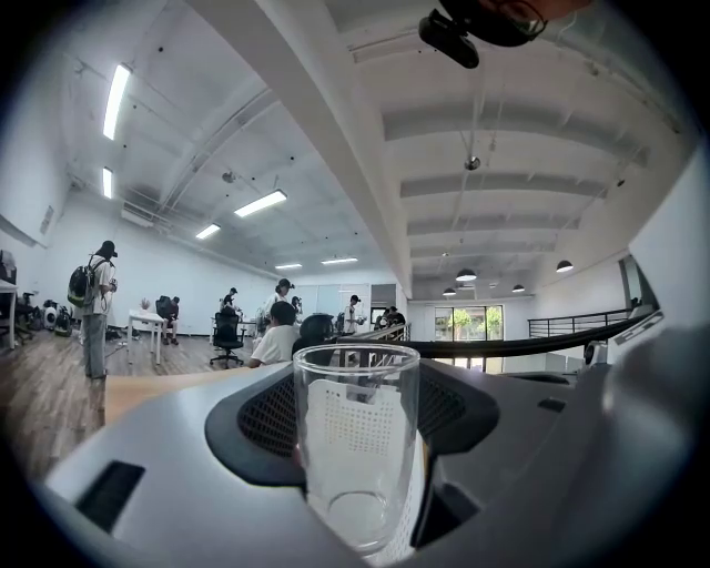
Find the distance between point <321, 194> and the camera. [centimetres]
About 336.3 centimetres.
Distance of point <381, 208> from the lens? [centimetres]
It's about 160.7 centimetres away.
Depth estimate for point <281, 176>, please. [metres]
Close to 2.808 metres.
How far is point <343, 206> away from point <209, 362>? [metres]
Estimated: 4.442 metres.
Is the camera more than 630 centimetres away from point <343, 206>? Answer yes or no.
No.
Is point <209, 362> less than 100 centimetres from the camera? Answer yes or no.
No.
